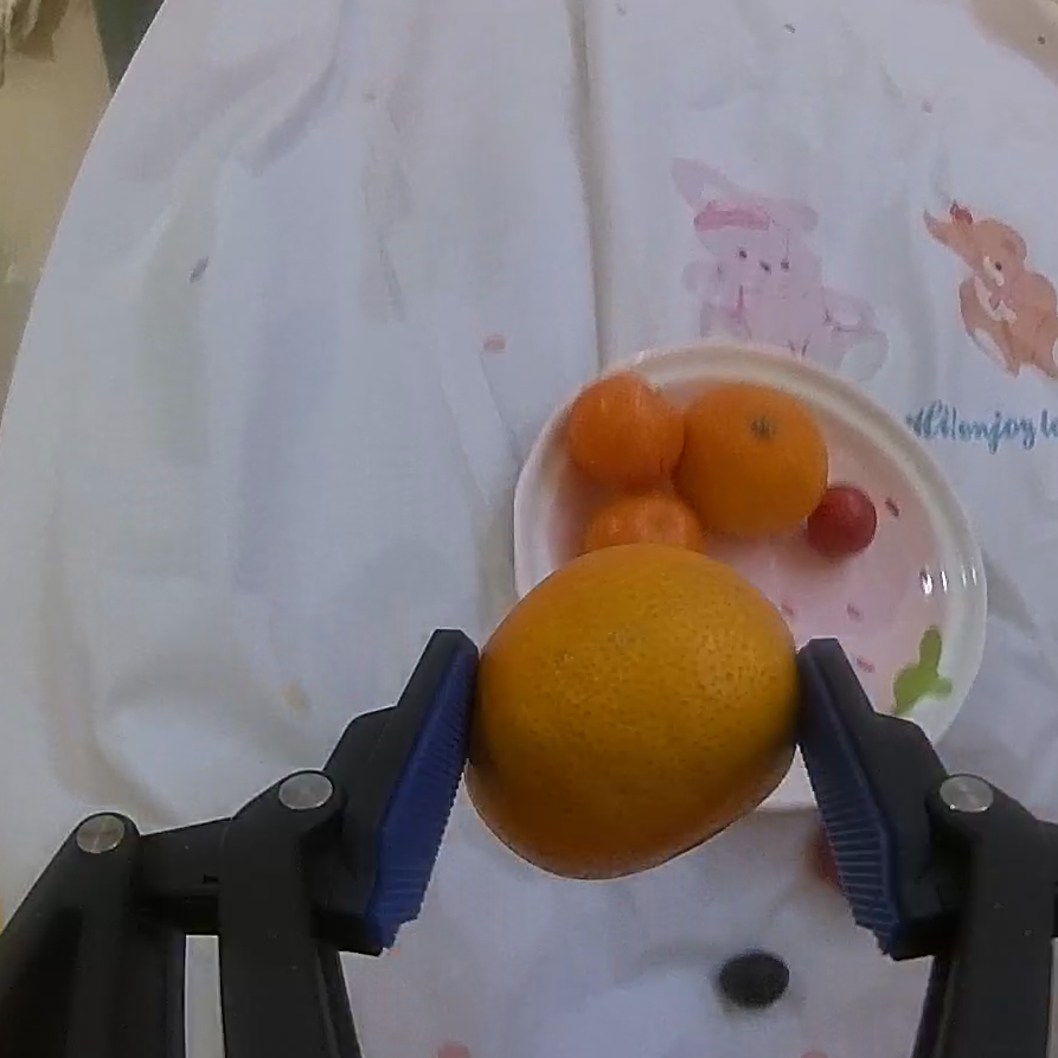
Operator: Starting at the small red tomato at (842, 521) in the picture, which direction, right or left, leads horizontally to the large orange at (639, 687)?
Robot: left
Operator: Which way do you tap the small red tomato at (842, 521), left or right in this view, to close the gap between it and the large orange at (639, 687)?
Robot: left
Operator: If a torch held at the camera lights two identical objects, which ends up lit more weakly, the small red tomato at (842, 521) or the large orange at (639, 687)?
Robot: the small red tomato
